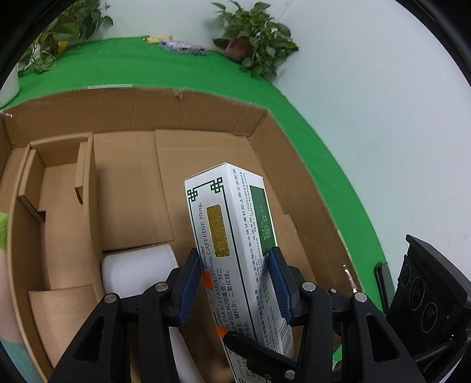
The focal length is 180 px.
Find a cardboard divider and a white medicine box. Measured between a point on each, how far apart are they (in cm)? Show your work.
Cardboard divider: at (85, 171), depth ≈ 10.5 cm
White medicine box: at (232, 236), depth ≈ 10.1 cm
Gap in the image plane ≈ 12.5 cm
Depth gap = 10.5 - 10.1 = 0.4 cm
Straight-line distance = sqrt(gap in the image plane^2 + depth gap^2) = sqrt(12.5^2 + 0.4^2) = 12.5 cm
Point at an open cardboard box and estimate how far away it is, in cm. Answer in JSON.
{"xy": [206, 109], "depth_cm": 22.6}
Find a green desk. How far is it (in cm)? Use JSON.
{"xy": [147, 68], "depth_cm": 33.8}
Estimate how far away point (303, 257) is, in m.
0.242
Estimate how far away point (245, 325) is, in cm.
9.4
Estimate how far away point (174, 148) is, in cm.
23.0
